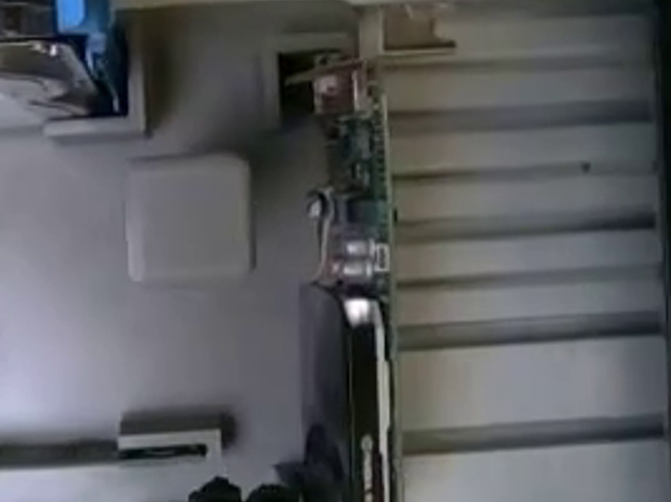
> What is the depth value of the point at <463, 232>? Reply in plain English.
I'd estimate 37.7 cm.
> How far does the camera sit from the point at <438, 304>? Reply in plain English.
Looks like 37.7 cm.
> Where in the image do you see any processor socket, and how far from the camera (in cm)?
The camera can't see the processor socket from here.
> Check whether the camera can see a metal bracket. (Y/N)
Y.
